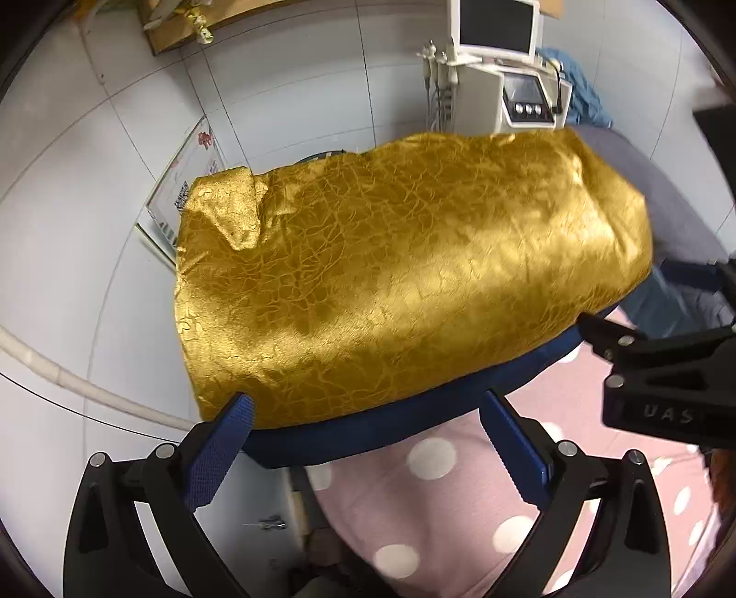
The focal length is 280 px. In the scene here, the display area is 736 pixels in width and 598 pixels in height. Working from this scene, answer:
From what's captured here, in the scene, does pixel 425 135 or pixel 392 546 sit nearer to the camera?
pixel 425 135

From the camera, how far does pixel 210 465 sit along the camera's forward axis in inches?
2.78

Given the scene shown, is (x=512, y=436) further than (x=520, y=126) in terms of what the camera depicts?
No

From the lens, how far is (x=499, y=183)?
22.9 cm

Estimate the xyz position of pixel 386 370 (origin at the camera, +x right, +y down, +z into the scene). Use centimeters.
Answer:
(1.3, 3.9, 18.2)

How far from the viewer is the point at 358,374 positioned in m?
0.179

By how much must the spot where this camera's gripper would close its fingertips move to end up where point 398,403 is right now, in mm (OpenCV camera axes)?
(27, 43, 96)

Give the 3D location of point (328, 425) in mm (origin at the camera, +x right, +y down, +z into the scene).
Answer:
(-32, 96, 224)

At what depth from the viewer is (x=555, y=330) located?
0.722 ft

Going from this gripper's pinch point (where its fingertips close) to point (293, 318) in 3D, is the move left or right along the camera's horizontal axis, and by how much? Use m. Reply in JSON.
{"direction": "left", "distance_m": 0.048}

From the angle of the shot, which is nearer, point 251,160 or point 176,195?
point 176,195

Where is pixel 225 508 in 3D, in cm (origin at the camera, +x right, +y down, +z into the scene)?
(-38.1, 53.3, 55.2)

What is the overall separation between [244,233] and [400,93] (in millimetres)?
1227

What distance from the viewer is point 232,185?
230mm

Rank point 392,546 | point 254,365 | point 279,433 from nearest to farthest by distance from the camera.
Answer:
point 254,365 → point 279,433 → point 392,546

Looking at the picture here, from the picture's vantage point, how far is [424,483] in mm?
401

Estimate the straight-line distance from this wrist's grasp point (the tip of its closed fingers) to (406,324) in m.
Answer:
0.062

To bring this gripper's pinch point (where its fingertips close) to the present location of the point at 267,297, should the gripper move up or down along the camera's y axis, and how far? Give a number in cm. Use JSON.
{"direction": "up", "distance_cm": 4.4}

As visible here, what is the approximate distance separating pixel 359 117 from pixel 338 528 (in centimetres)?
146.5

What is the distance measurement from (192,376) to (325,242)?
0.475 ft

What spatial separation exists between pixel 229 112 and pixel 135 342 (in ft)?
3.453

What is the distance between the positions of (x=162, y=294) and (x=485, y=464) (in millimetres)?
796

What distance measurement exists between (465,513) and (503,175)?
19.35 inches

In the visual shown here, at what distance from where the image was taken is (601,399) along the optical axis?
1.330 feet

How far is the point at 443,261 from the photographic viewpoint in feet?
0.633

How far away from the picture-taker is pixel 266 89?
2.835ft

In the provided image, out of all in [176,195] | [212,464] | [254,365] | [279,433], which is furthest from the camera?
[176,195]
